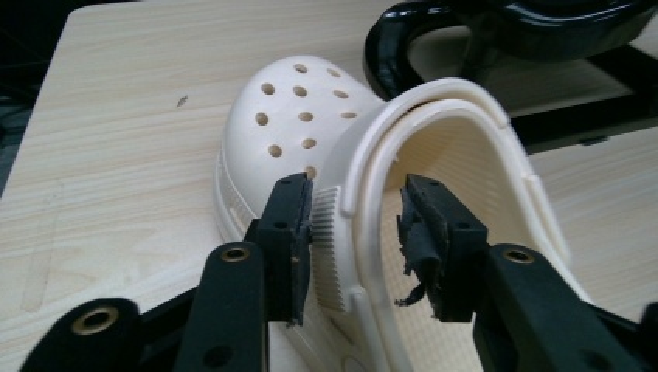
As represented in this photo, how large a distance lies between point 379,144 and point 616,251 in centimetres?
19.1

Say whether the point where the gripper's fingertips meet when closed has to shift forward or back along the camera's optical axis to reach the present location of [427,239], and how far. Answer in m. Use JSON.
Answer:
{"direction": "back", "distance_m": 0.029}

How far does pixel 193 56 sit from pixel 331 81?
0.649ft

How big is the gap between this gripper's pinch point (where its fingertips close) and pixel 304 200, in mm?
26

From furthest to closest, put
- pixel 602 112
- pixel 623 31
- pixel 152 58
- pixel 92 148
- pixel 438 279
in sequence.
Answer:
pixel 152 58, pixel 602 112, pixel 92 148, pixel 623 31, pixel 438 279

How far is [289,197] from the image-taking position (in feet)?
0.294

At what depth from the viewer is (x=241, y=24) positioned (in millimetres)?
365

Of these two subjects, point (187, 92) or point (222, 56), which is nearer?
point (187, 92)

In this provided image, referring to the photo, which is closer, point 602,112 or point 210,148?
point 210,148

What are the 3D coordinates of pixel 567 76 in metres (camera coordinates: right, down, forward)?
(0.223, -0.103, 0.313)

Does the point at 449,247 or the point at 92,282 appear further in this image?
the point at 92,282

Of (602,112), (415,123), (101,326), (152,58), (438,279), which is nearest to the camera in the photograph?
(101,326)

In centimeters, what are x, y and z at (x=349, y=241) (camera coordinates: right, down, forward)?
(0.5, 1.4, 8.8)

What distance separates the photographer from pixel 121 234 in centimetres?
19.4

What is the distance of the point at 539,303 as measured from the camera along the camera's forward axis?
56 millimetres

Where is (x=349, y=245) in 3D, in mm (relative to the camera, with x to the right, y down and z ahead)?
(5, 15, 88)

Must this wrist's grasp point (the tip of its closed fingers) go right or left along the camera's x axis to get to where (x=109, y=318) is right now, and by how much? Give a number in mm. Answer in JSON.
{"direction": "left", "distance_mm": 47}

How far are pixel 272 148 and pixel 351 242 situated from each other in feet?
0.289

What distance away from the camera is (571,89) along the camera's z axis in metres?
0.301

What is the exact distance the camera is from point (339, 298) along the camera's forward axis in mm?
88

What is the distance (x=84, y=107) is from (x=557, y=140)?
36.5 cm

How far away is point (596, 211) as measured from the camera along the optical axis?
0.703ft

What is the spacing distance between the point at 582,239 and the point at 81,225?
0.979ft

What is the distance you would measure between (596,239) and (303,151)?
18.5 centimetres

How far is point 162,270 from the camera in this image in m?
0.181

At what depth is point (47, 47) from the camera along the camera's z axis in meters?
1.198

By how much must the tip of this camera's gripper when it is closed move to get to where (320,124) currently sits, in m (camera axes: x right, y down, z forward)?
(-0.014, -0.038, 0.052)
